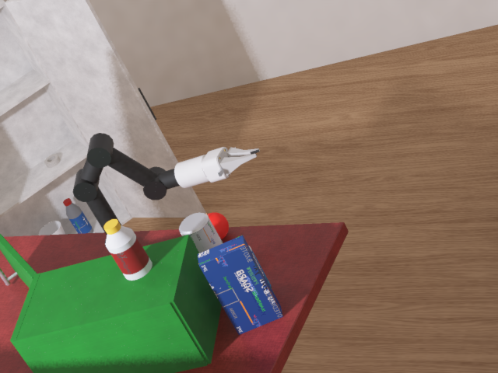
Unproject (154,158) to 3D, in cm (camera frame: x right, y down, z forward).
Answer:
(-32.8, -9.8, 431.3)

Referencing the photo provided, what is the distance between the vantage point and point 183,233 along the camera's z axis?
2533 mm

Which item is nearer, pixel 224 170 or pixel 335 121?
pixel 224 170

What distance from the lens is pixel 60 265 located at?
2.85 meters

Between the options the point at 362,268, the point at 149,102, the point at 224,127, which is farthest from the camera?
the point at 149,102

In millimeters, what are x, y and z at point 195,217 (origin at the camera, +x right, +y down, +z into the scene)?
(-110, 63, 2556)

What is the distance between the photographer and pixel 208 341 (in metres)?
2.39

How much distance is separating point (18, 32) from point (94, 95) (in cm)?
33.1

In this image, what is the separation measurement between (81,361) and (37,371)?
9.7cm

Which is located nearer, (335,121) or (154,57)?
(335,121)

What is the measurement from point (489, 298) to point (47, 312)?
60.53 inches

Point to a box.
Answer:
(240, 284)

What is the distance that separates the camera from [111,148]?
8.678ft

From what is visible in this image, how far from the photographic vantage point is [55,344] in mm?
2380

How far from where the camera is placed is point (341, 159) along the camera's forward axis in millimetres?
4358

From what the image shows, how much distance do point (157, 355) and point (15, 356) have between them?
0.43 metres

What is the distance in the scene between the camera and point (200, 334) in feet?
7.73

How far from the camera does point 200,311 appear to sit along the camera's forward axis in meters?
2.39
